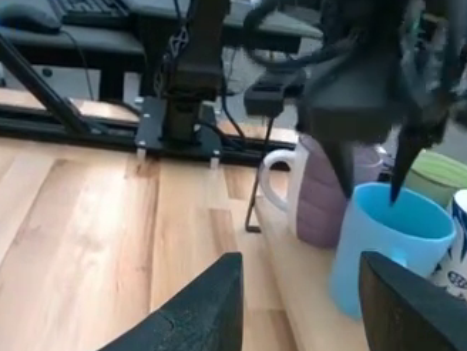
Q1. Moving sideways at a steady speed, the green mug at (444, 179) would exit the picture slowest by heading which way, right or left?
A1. Left

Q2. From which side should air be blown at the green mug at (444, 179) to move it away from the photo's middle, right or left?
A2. Left

